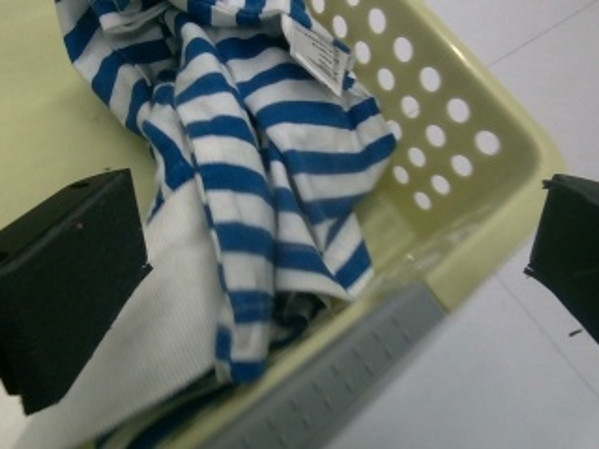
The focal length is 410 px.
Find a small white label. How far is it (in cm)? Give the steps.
Location: (321, 57)
Opposite edges: (282, 23), (344, 76)
Size in the image = sqrt((344 - 282)**2 + (76 - 23)**2) = 82 px
Actual size ~ 2.9 cm
Depth = focal length * actual size / size in the image = 410 * 2.9 / 82 = 14.5 cm
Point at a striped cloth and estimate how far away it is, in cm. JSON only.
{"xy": [279, 144], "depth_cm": 14.0}
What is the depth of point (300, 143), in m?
0.14
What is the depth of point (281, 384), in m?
0.09
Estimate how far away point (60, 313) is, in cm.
6.6
